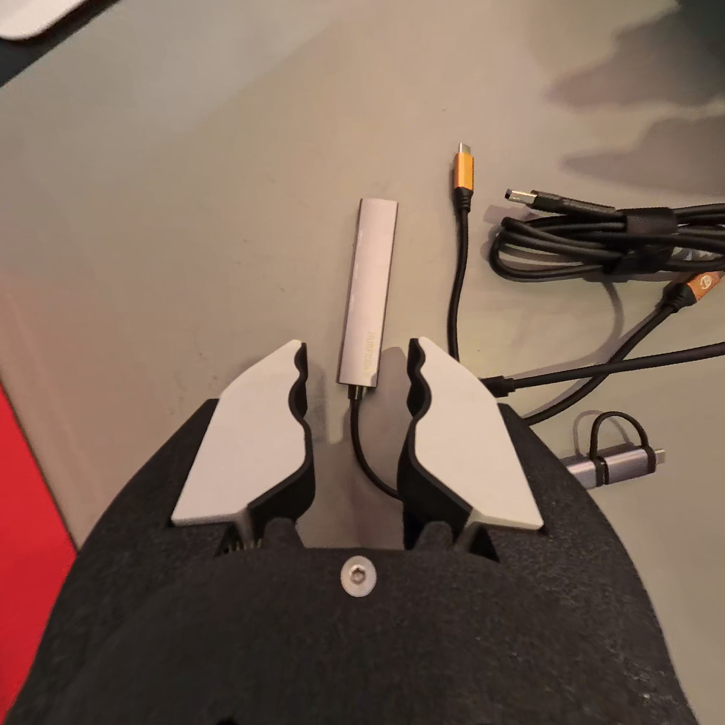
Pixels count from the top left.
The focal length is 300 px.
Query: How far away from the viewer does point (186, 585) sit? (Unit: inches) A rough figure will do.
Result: 2 inches
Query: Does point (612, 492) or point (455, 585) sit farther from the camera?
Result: point (612, 492)
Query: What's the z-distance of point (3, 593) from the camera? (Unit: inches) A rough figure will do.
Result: 5 inches
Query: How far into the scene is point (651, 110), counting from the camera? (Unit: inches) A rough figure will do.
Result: 7 inches
